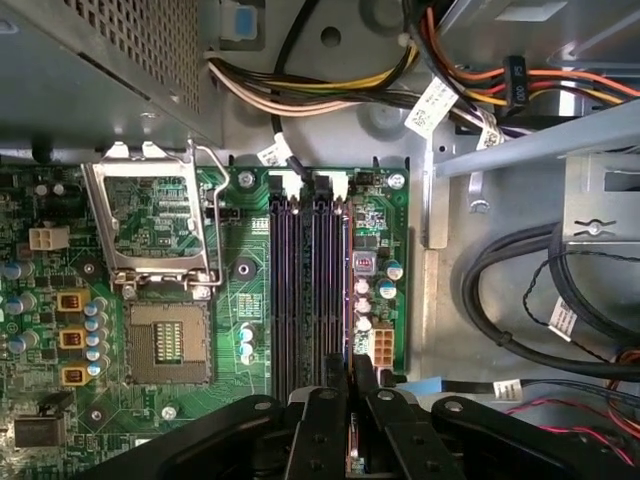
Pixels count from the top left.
Question: distance from camera to the open processor socket?
(a) 112 mm (b) 195 mm (c) 342 mm
Answer: b

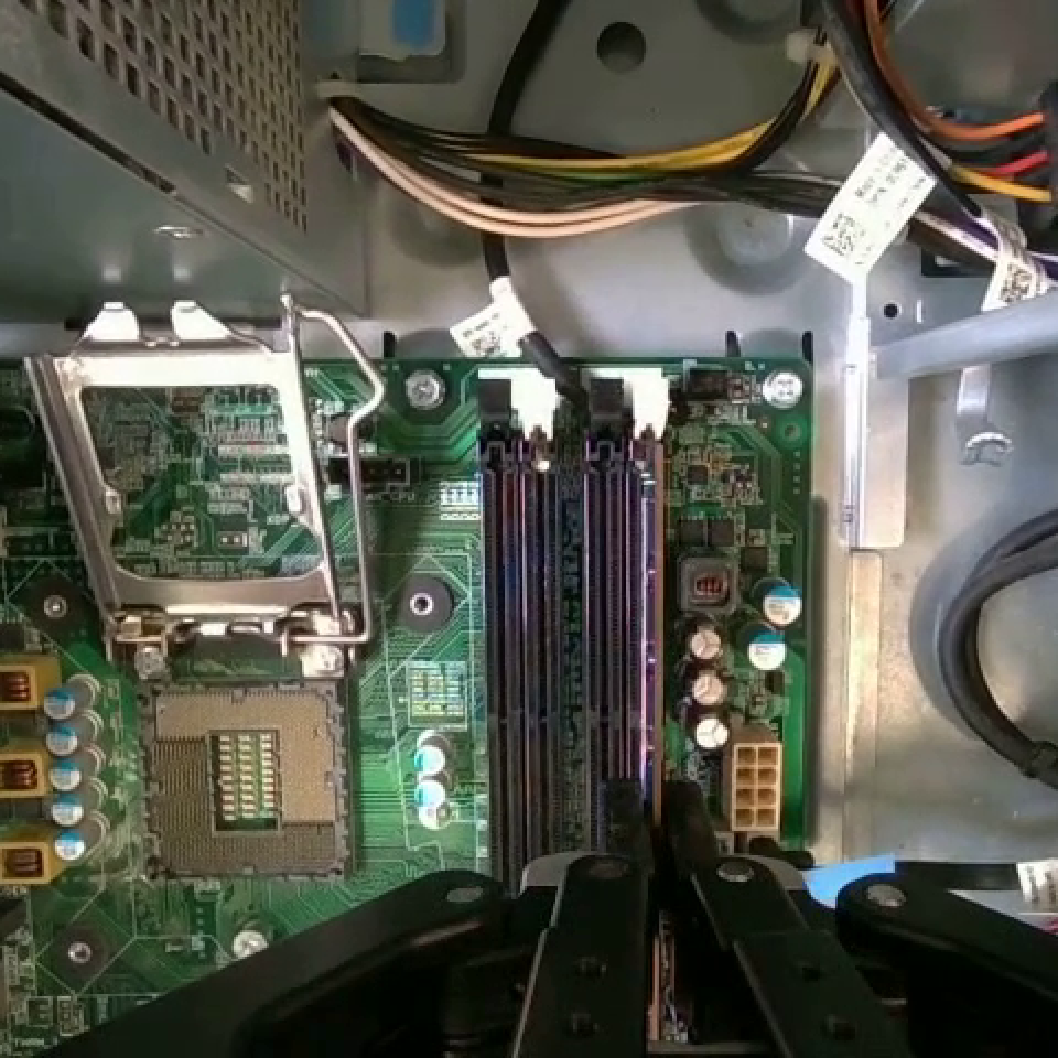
Question: distance from camera to the ram?
(a) 101 mm (b) 472 mm (c) 169 mm (d) 283 mm
Answer: c

